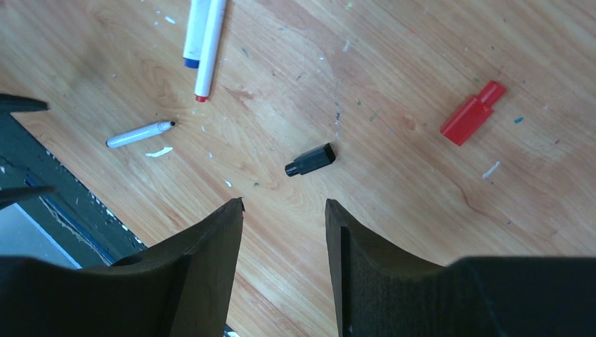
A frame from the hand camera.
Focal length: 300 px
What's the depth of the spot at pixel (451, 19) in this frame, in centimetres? It's 14.9 cm away.
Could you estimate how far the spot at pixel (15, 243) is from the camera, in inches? Depth: 16.8 in.
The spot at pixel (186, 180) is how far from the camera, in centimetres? About 25.7 cm from the camera.
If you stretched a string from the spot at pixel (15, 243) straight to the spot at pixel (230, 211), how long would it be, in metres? roughly 0.490 m
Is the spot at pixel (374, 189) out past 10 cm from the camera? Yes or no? yes
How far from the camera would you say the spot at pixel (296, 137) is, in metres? Maybe 0.203 m.
